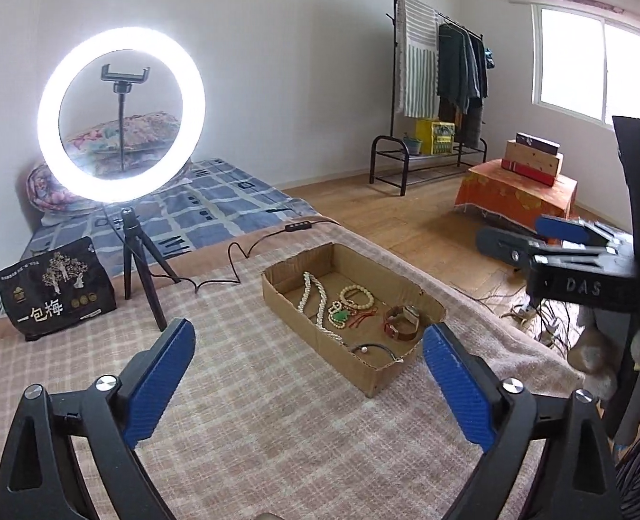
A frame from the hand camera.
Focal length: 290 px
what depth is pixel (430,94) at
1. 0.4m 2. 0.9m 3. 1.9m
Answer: 3. 1.9m
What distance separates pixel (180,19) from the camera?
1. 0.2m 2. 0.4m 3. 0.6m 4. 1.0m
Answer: 4. 1.0m
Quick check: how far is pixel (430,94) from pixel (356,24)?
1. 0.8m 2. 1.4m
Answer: 1. 0.8m
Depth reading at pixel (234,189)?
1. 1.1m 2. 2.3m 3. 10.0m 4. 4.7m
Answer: 1. 1.1m
